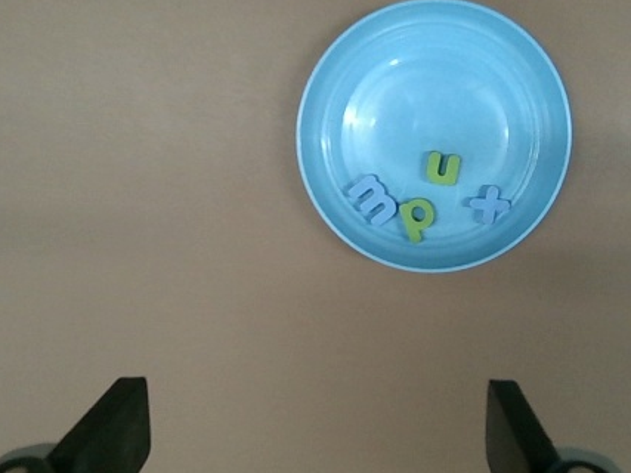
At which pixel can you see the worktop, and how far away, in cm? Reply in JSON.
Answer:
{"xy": [55, 130], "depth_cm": 46.5}

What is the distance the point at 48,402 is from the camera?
20.22 inches

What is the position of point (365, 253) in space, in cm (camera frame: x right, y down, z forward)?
(3.8, 1.2, 42.9)

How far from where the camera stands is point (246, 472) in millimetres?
507

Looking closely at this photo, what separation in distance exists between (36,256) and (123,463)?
39.4cm

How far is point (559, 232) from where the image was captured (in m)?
0.438

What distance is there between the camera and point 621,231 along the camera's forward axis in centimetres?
43.3

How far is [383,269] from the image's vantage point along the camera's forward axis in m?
0.459

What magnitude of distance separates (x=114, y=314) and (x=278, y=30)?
0.267 metres

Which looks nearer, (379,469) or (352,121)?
(352,121)

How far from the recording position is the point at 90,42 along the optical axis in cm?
44.8

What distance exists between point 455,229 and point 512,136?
8.3cm

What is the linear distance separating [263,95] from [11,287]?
0.875ft

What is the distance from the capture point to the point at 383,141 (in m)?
0.434

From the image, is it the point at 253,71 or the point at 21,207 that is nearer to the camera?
the point at 253,71

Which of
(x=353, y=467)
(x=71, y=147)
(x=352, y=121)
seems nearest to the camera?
(x=352, y=121)

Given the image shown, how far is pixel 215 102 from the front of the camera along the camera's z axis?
44.7 centimetres

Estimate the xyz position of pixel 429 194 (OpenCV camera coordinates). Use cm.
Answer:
(8.8, -3.3, 43.9)
